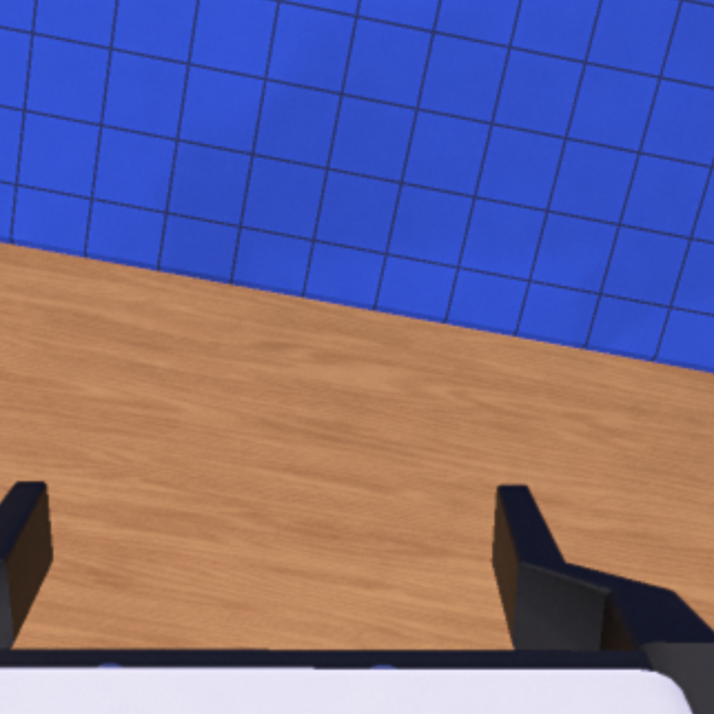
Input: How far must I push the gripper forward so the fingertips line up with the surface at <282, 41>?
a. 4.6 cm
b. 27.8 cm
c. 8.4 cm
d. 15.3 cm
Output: a
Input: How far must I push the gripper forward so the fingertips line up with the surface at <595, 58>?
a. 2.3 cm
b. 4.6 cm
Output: b
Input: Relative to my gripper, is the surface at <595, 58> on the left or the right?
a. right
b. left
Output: a
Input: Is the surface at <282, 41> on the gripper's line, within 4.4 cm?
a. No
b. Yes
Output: a
